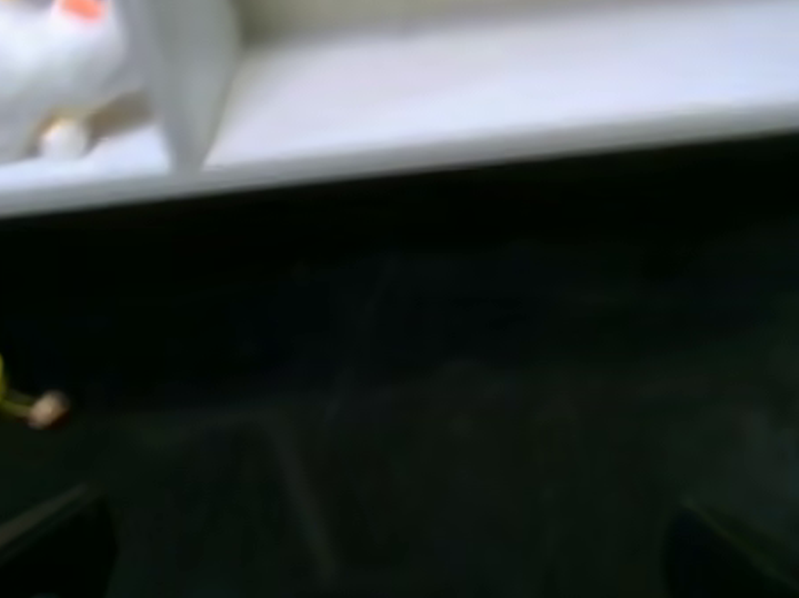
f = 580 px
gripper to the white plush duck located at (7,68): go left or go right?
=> left
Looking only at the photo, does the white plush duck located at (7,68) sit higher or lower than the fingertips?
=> higher
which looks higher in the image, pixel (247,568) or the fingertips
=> the fingertips
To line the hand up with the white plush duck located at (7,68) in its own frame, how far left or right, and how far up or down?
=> left: 17.6 centimetres, up: 5.2 centimetres
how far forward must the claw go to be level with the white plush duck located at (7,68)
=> 20.8 centimetres
